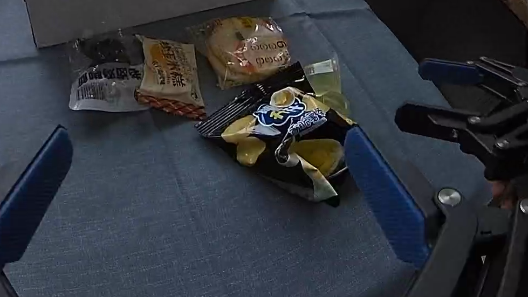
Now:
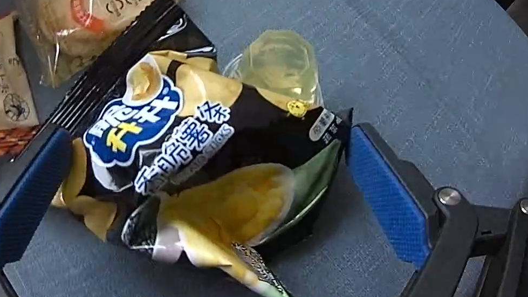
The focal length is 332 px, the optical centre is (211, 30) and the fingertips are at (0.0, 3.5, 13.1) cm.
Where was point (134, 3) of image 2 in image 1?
[268, 62]
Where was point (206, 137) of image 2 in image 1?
[317, 119]
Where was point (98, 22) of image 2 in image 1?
[251, 66]
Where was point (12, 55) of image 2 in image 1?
[194, 66]
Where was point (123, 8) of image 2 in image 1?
[263, 63]
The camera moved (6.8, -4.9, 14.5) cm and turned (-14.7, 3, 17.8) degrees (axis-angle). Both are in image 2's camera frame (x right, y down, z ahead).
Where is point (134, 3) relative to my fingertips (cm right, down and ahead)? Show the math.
Match in image 1: (268, 62)
Lens distortion: small
With the camera's turn undone = (268, 62) rotated by (14.7, -3, -17.8) degrees = (245, -39)
Parallax in x = 245 - 134 = 111 px
Pixels from centre = 245 - 211 = 34 px
Depth = (focal length * move right - pixels from centre * move ahead) / parallax = (332 * 6.8 - 34 * 14.5) / 111 = (2257.6 - 493) / 111 = 1764.6 / 111 = 15.9 cm
Right of the camera = (x - centre x) * depth / focal length = (134 - 211) * 15.9 / 332 = -3.7 cm
Down from the camera = (y - centre y) * depth / focal length = (3 - 30) * 15.9 / 332 = -1.3 cm
Offset = (right, down, depth) - fingertips = (-3.7, -1.3, 15.9) - (0.0, 3.5, 13.1) = (-3.7, -4.8, 2.8) cm
Between the fingers? no
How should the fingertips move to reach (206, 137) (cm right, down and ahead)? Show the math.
Match in image 1: (317, 119)
Lens distortion: small
With the camera's turn undone = (317, 119) rotated by (14.7, -3, -17.8) degrees = (305, 0)
Parallax in y = 0 - 137 = -137 px
Pixels from centre = 0 - 30 = -30 px
Depth = (focal length * move down - pixels from centre * move ahead) / parallax = (332 * (-4.9) - (-30) * 14.5) / (-137) = (-1626.8 - (-435)) / (-137) = -1191.8 / (-137) = 8.7 cm
Right of the camera = (x - centre x) * depth / focal length = (206 - 211) * 8.7 / 332 = -0.1 cm
Down from the camera = (y - centre y) * depth / focal length = (137 - 30) * 8.7 / 332 = 2.8 cm
Offset = (right, down, depth) - fingertips = (-0.1, 2.8, 8.7) - (0.0, 3.5, 13.1) = (-0.1, -0.7, -4.4) cm
Between the fingers? maybe
